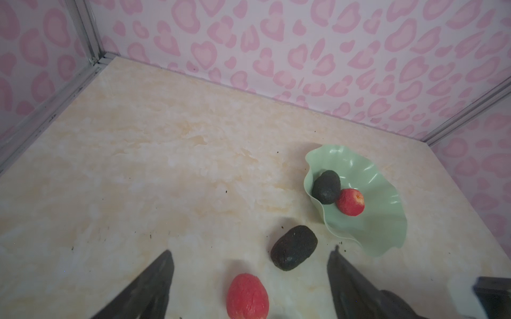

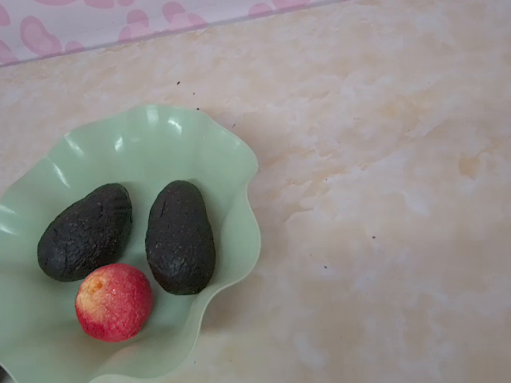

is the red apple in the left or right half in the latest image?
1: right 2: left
2
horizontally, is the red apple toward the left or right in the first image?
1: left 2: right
2
